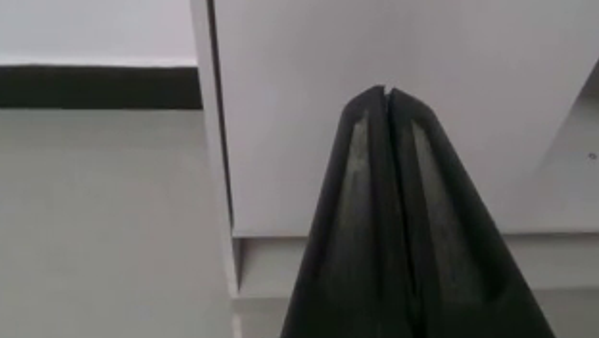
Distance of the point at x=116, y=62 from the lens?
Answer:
Around 74 centimeters
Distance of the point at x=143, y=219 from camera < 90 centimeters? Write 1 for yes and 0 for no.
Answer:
1
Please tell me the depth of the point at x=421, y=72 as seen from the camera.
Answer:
Around 40 centimeters
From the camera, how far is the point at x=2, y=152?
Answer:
Around 75 centimeters
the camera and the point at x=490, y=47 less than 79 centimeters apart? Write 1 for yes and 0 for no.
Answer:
1
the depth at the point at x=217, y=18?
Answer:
Around 35 centimeters
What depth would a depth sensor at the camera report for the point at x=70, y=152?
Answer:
Around 76 centimeters
